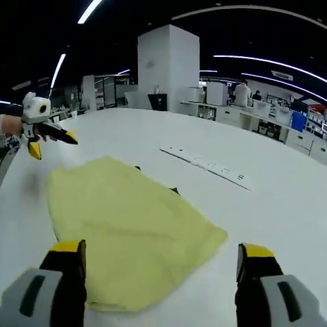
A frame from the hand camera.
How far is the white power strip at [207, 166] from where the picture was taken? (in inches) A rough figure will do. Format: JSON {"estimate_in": 15}
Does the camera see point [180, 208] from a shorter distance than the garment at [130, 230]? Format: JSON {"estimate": false}
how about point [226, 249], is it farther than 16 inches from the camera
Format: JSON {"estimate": false}
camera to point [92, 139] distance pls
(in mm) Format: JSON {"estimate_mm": 573}
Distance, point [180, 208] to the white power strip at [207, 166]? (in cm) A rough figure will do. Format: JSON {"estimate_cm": 18}
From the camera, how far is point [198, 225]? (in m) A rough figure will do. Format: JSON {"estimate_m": 0.20}
